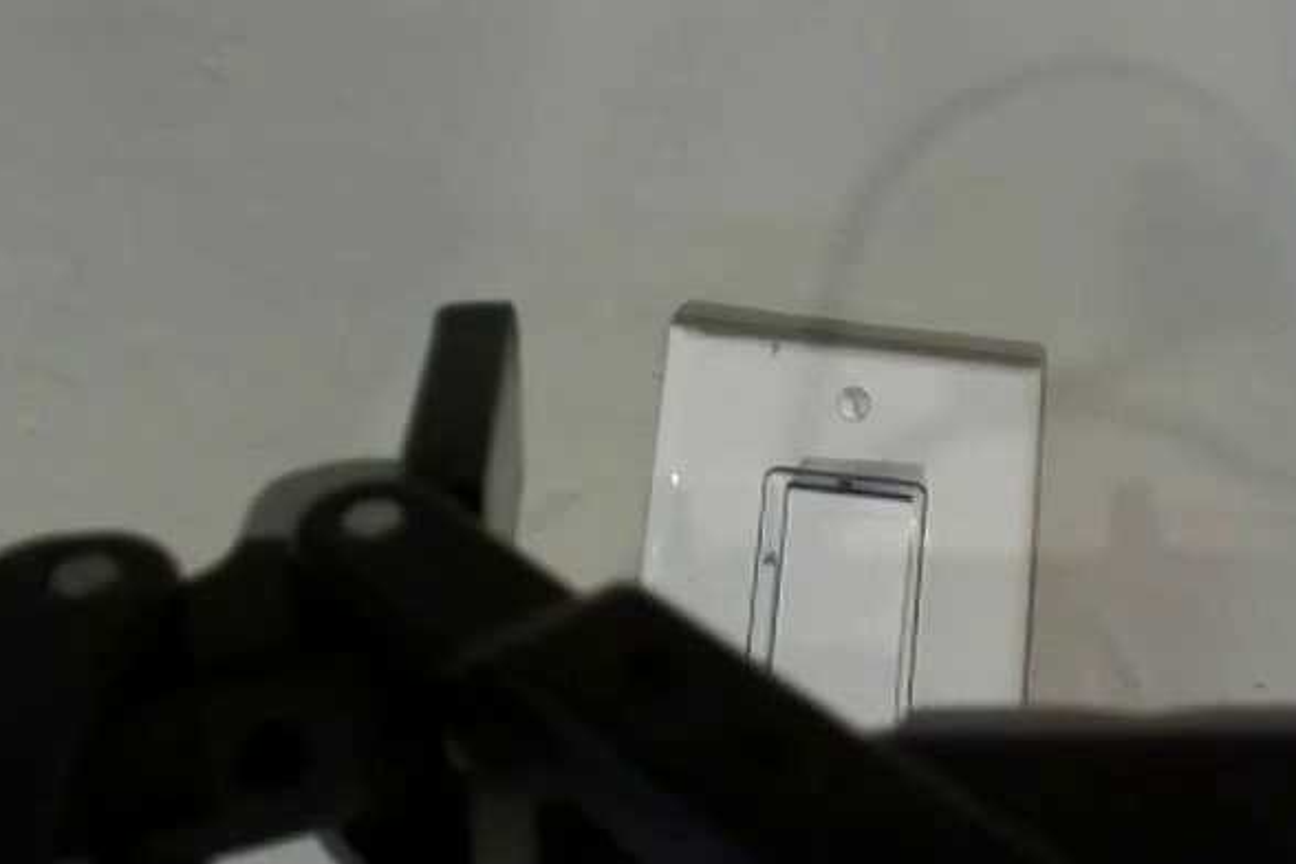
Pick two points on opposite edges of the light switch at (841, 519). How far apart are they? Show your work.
Real size: about 7.9 cm
Opposite edges: (651, 496), (1033, 544)
Size in the image = sqrt((1033 - 651)^2 + (544 - 496)^2) = 385 px
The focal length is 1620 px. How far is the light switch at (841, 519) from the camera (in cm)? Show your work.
Distance = focal length * real size / size in the image = 1620 * 7.9 / 385 = 33.2 cm
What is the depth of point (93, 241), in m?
0.35
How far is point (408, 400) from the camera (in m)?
0.34
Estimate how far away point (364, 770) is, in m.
0.12
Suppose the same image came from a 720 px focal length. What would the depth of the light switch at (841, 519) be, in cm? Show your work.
Distance = focal length * real size / size in the image = 720 * 7.9 / 385 = 14.8 cm
